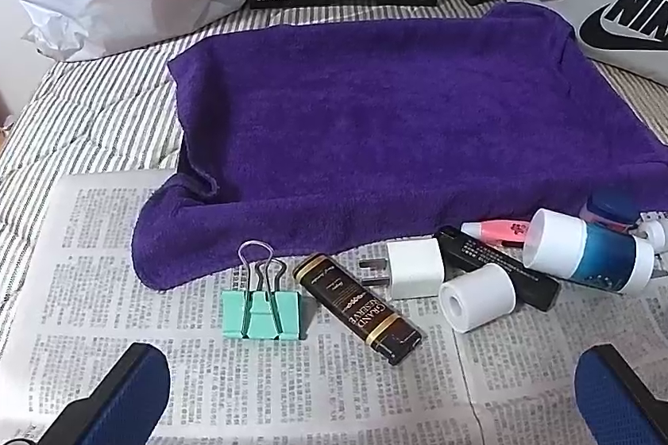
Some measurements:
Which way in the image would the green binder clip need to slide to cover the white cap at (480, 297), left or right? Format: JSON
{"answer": "right"}
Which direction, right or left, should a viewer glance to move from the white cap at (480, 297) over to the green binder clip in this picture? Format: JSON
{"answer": "left"}
